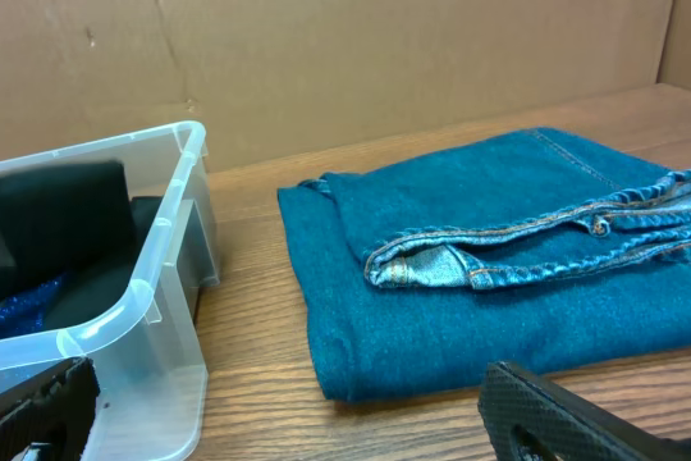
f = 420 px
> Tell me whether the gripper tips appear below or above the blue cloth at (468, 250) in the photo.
The gripper tips appear below the blue cloth at (468, 250) in the photo.
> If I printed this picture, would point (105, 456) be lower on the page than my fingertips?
Yes.
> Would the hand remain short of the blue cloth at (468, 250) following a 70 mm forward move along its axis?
Yes.
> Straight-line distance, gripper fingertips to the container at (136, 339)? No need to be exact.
approx 5 in
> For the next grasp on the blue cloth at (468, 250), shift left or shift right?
My answer: right.
